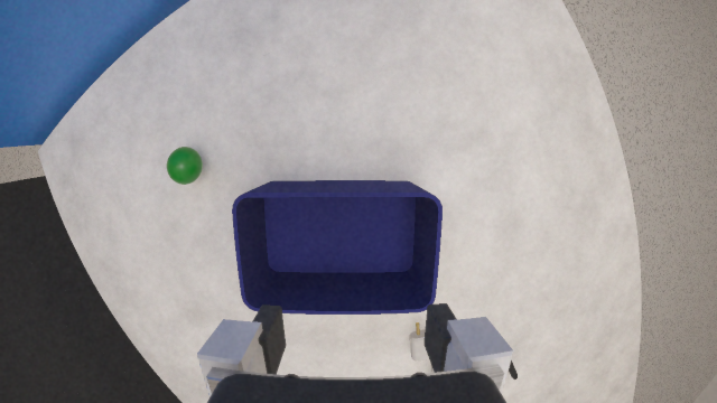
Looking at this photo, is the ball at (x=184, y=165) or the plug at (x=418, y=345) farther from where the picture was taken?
plug
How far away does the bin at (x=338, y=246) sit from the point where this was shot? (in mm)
324
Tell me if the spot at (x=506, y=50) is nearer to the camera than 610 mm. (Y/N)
Y
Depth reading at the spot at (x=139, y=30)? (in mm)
281
